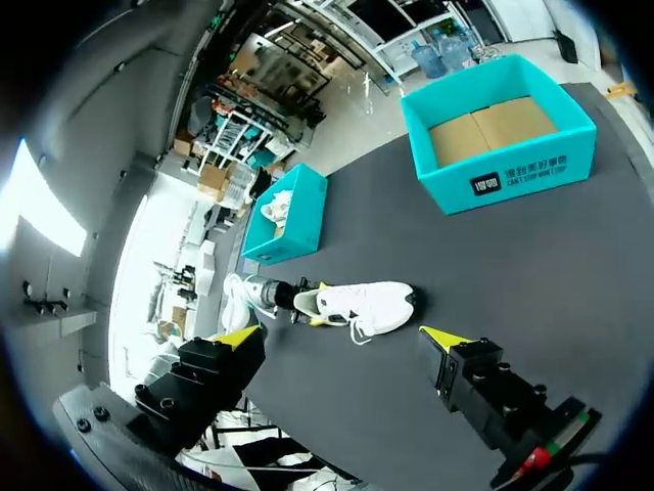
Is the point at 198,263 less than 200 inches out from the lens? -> yes
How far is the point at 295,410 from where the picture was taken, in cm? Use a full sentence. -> The estimated depth of the point at 295,410 from the camera is 54.1 centimetres.
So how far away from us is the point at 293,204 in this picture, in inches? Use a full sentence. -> The camera is separated from the point at 293,204 by 26.2 inches.
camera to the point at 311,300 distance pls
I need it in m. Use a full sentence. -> Relative to the camera, the point at 311,300 sits at a depth of 0.531 metres.
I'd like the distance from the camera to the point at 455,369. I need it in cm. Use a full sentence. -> From where the picture was taken, the point at 455,369 is about 6.6 centimetres away.
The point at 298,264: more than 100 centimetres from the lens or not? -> no
